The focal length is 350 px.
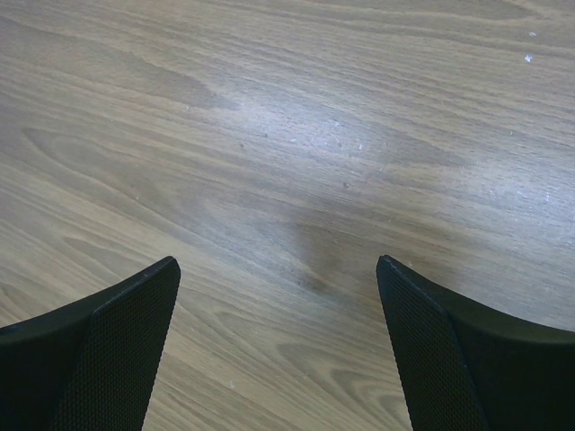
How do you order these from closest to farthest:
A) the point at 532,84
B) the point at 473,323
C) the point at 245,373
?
the point at 473,323 → the point at 532,84 → the point at 245,373

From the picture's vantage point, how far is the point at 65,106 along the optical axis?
10.39 inches

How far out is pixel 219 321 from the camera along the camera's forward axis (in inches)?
9.03

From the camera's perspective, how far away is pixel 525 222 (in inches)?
6.59

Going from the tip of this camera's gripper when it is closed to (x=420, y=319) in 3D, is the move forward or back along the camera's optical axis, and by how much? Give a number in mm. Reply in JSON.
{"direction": "back", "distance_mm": 49}

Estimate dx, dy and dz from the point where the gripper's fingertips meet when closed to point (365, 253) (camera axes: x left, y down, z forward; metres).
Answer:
(-0.047, 0.000, 0.045)

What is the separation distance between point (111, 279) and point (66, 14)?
199mm

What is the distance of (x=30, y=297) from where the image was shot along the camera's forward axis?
0.291 meters

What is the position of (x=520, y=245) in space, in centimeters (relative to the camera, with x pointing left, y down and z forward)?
(-11.1, 1.4, 16.9)

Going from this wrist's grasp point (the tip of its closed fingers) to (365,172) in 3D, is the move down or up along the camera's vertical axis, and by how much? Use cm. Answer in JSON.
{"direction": "up", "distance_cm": 4.4}

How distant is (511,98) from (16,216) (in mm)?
360

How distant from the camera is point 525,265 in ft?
0.553

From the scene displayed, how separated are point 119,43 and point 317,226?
0.189 m

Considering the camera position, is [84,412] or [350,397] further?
[350,397]

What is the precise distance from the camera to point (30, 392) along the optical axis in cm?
6.5

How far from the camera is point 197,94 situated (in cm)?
22.4

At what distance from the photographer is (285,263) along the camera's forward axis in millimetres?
211

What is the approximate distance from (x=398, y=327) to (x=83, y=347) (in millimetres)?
95

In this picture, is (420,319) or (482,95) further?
(482,95)

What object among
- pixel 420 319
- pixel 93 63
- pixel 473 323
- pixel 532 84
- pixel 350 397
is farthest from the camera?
pixel 93 63

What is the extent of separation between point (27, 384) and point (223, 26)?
0.211m

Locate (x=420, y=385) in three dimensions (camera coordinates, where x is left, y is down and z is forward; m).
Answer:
(-0.038, 0.049, 0.101)

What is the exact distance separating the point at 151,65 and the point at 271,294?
0.171m

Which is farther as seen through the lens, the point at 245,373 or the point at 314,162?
the point at 245,373

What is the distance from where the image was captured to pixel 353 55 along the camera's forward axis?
0.190 metres

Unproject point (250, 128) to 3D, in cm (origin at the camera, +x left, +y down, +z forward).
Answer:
(2.4, -5.3, 21.3)

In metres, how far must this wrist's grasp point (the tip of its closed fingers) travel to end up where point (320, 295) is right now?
0.066
